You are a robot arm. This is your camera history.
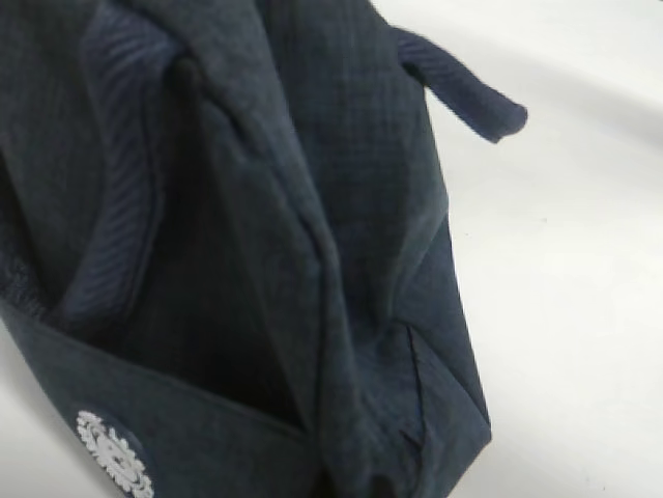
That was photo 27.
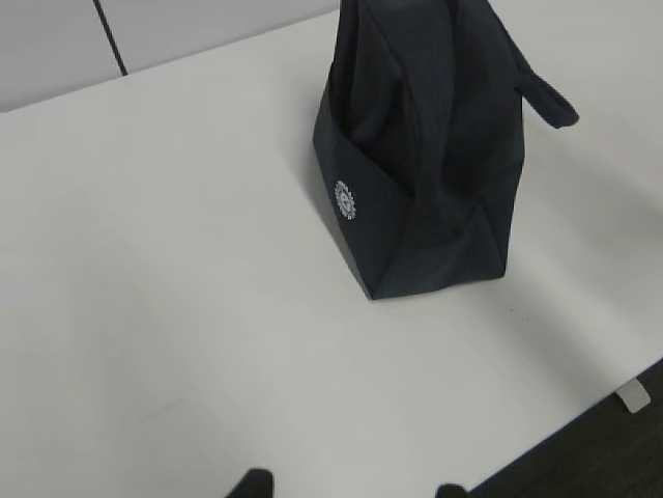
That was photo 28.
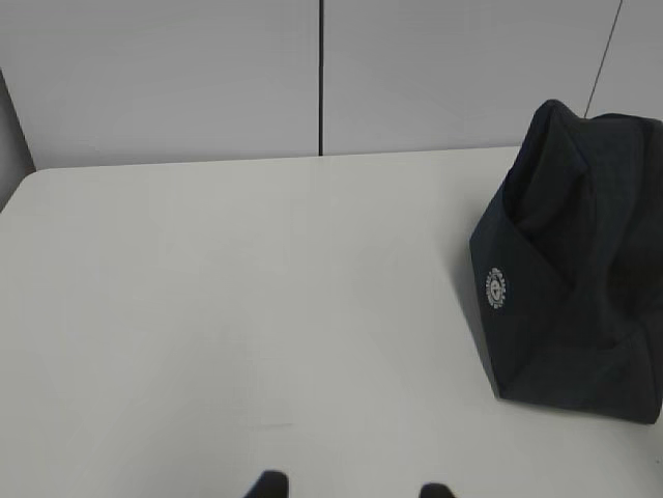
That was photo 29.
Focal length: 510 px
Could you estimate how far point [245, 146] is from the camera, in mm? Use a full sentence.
The depth of point [245, 146] is 690 mm.
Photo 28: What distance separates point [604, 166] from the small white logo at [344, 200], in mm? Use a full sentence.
Measured in 3D, the distance from point [604, 166] to the small white logo at [344, 200] is 279 mm.
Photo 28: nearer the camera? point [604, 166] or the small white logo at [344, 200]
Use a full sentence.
Of point [604, 166] and the small white logo at [344, 200], the camera is closer to the small white logo at [344, 200].
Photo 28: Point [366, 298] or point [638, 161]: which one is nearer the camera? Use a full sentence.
Of point [366, 298] and point [638, 161], nearest the camera position is point [366, 298].
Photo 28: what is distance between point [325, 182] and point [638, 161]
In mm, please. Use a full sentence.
The straight-line distance between point [325, 182] and point [638, 161] is 316 mm.
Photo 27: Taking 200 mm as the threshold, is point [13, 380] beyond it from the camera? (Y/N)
Y
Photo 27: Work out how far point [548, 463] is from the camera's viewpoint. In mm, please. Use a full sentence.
Measured from the camera, point [548, 463] is 239 mm away.
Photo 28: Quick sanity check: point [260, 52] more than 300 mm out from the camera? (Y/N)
Y
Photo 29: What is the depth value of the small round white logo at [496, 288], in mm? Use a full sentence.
The distance from the camera to the small round white logo at [496, 288] is 423 mm.
